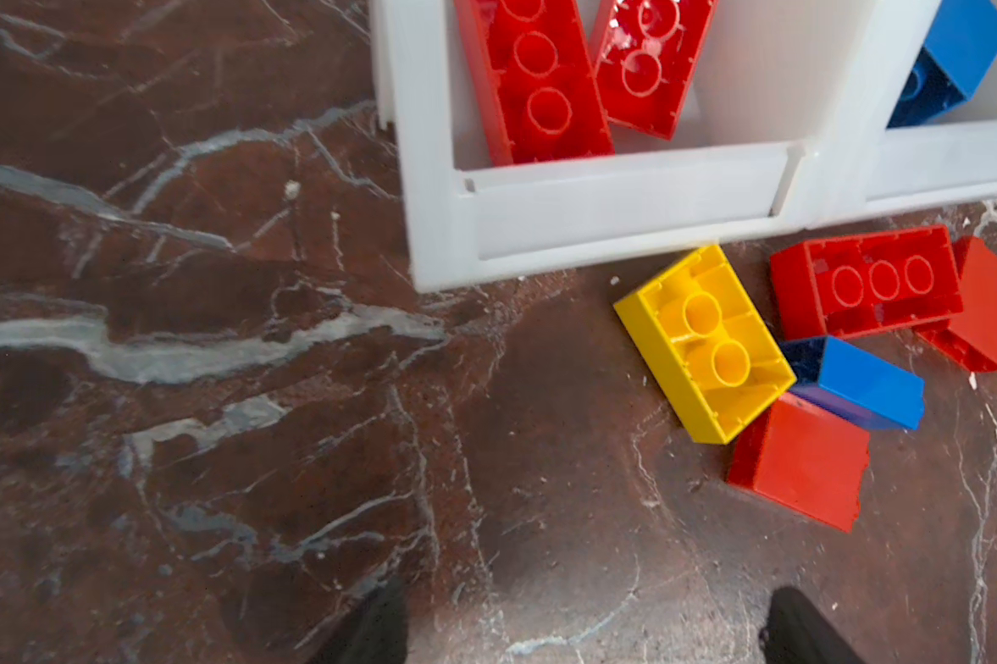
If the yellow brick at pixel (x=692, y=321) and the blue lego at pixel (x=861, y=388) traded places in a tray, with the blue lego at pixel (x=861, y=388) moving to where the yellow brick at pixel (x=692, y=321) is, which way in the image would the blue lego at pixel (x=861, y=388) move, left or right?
Left

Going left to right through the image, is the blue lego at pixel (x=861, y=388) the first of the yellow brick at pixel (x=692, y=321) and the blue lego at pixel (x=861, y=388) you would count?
No

